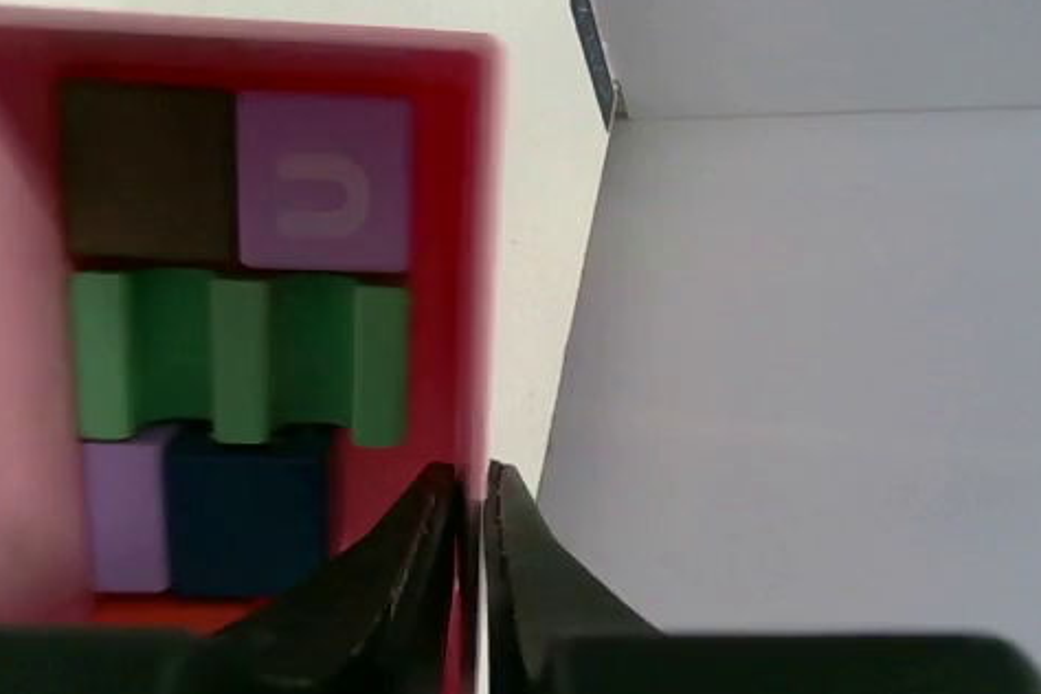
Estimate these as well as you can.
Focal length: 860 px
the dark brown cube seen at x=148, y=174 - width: 0.027m
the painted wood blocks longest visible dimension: 0.054m
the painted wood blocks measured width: 0.028m
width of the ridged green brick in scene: 0.028m
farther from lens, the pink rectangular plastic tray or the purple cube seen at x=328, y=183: The purple cube
